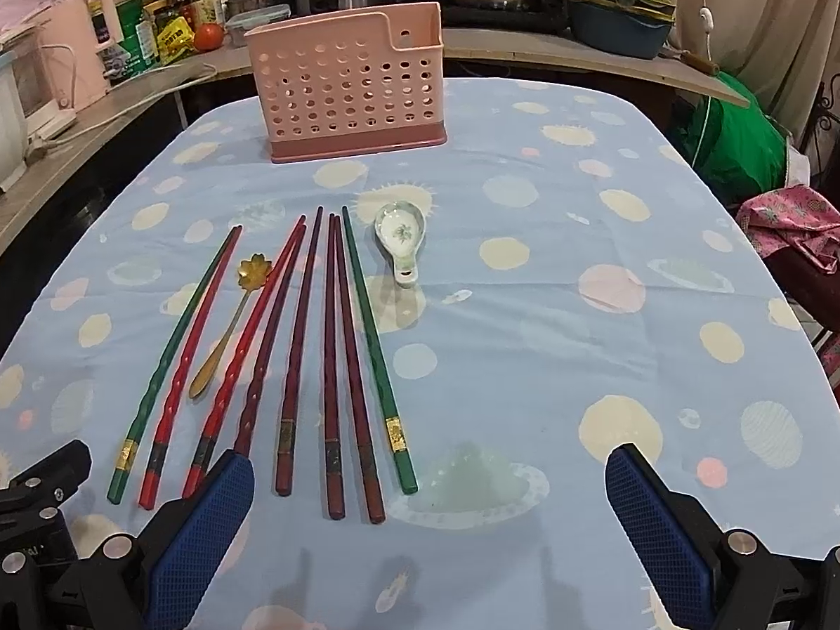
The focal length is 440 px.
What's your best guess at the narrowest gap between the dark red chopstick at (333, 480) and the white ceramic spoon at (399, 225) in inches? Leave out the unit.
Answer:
1.2
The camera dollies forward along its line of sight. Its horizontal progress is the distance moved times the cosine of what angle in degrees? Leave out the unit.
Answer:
48
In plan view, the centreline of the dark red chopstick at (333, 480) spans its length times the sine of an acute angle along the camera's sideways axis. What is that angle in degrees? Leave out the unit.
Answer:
5
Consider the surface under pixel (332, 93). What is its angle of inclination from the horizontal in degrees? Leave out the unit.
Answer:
90
